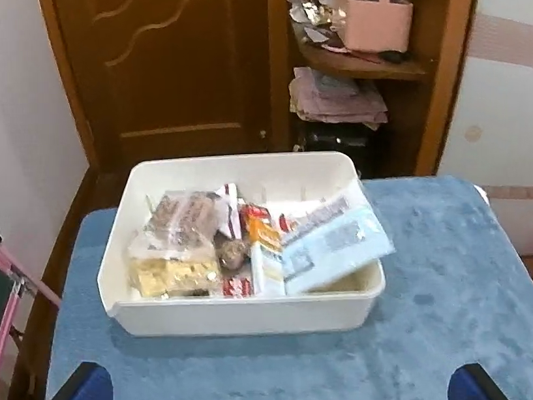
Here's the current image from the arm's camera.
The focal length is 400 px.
Operator: To set a cup down as far from the pale blue packet at (352, 239) as possible, which side of the image should it go on, right or left? Answer in JSON.
Robot: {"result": "left"}
Operator: Would the pale blue packet at (352, 239) be on the left or right hand side of a person looking over the camera's shoulder? Answer in JSON.
Robot: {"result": "right"}
